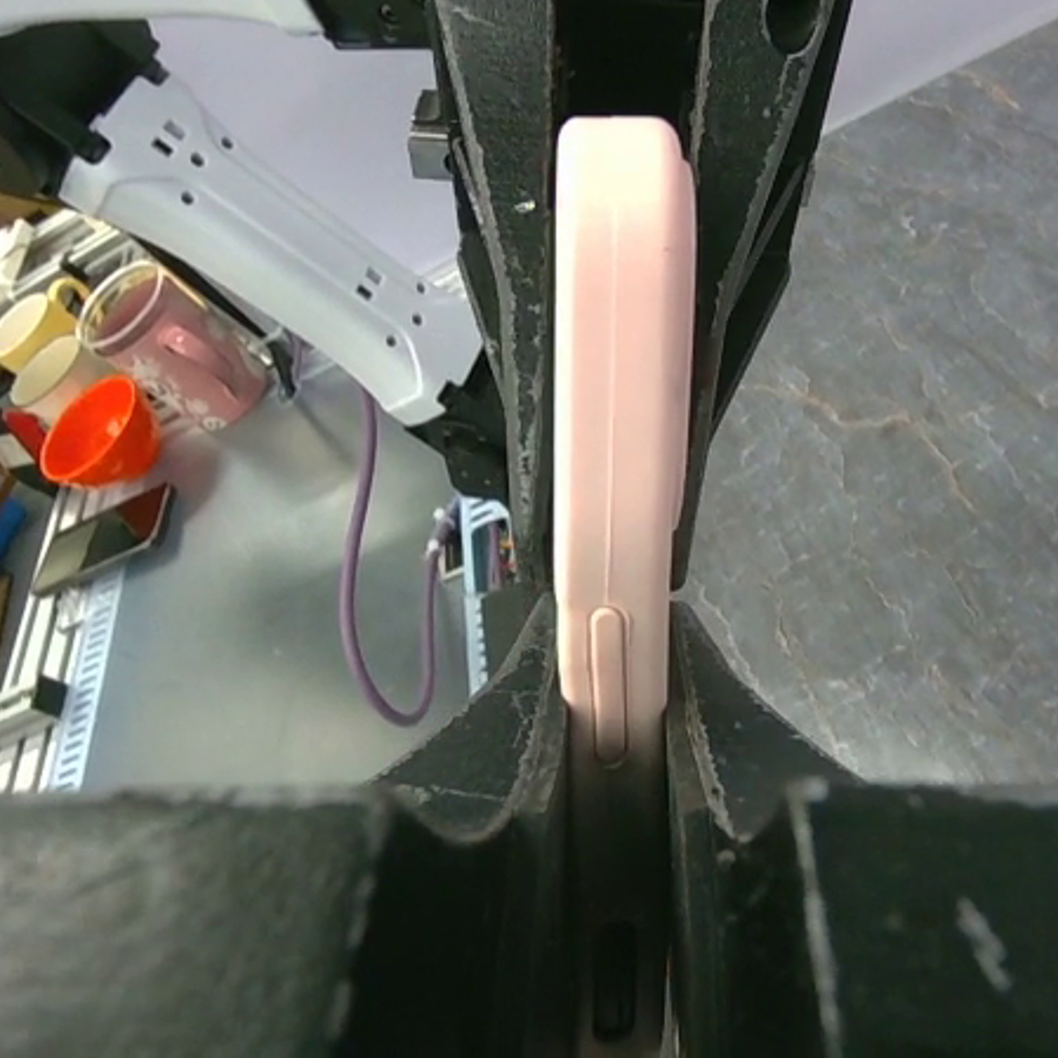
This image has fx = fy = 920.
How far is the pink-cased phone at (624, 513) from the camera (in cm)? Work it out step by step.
Real size ≈ 6.4 cm
Edges: (624, 118), (624, 759)
Apparent size = 759 − 118 = 641 px
Distance = focal length × real size ÷ apparent size = 920 × 6.4 ÷ 641 = 9.2 cm
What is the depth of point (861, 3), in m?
0.689
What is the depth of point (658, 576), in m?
0.093
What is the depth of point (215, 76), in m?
0.666
